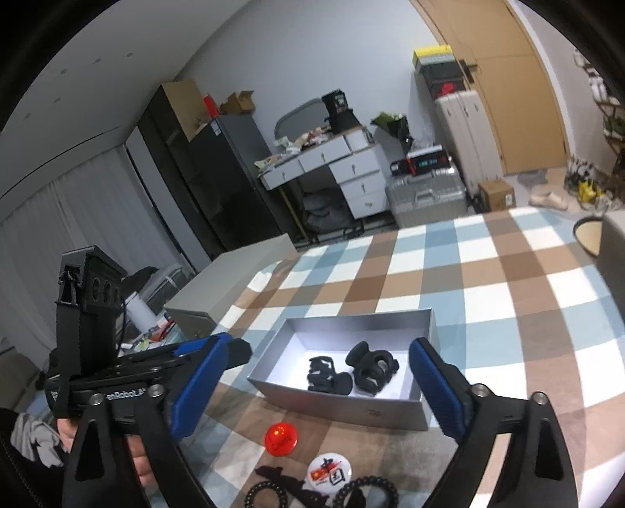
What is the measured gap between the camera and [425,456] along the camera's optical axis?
0.468ft

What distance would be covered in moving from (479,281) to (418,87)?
1.893 meters

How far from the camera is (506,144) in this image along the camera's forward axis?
131.1 centimetres

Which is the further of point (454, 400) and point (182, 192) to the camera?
point (182, 192)

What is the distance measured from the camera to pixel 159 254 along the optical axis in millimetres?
2806

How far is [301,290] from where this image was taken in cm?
49.1

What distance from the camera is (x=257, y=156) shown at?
199.7 centimetres

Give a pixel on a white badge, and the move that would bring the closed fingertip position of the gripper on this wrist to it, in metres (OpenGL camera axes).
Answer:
(328, 472), offset (0.007, -0.143, -0.030)

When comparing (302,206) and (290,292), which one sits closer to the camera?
(290,292)

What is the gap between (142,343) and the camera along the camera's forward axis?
0.874m

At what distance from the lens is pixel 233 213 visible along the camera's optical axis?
2219mm

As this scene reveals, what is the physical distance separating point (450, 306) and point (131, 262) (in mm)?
3513

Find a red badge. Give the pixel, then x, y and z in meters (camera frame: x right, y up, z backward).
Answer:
(281, 438), at (-0.040, -0.178, -0.210)

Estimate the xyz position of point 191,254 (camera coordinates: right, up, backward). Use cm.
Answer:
(-176.7, 22.9, -298.3)

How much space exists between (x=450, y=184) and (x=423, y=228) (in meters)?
0.936

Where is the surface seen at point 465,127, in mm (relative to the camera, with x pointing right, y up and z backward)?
(872, 865, -1057)

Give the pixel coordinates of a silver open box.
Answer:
(425, 324)

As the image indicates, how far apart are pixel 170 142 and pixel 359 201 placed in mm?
2155

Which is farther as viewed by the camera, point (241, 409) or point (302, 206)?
point (302, 206)

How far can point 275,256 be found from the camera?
69.1cm
